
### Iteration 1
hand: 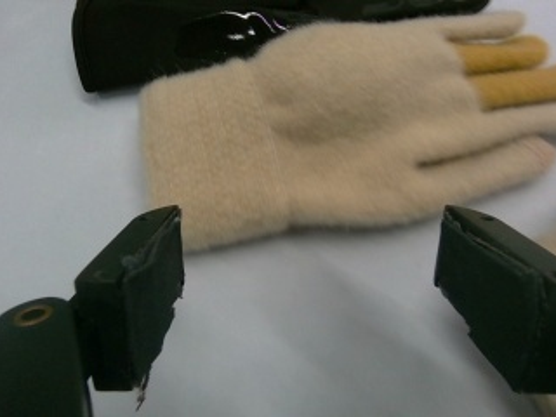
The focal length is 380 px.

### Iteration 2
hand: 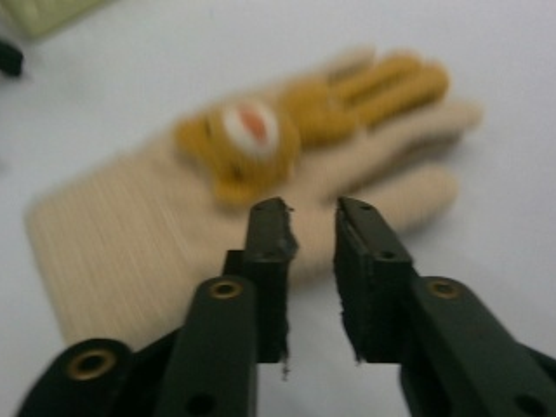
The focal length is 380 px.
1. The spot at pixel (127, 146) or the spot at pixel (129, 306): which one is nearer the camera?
the spot at pixel (129, 306)
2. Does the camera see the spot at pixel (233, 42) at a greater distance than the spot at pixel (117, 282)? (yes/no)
yes
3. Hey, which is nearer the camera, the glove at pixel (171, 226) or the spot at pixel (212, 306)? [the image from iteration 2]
the spot at pixel (212, 306)
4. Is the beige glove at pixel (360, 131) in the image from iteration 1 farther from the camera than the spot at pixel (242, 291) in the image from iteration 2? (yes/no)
yes
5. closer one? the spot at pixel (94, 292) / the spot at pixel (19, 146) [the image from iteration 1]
the spot at pixel (94, 292)
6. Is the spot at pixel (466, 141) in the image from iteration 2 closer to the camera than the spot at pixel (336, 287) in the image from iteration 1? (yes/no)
no
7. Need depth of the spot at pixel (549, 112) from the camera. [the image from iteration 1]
roughly 158 millimetres
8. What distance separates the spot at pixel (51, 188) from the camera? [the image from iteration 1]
roughly 164 millimetres
